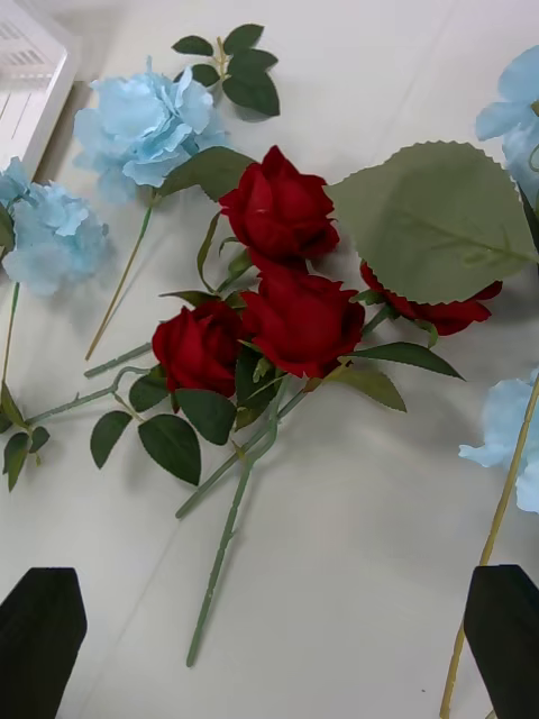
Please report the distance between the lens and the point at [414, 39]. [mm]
Approximately 357 mm
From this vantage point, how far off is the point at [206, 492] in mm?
Approximately 364 mm
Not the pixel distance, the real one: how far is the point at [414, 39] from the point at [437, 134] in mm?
Approximately 96 mm
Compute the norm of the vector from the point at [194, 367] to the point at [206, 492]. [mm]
Approximately 111 mm
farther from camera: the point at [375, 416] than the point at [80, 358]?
No
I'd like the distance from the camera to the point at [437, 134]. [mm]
Approximately 330 mm
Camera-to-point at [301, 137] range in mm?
Approximately 392 mm
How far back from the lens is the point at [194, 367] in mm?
Approximately 324 mm
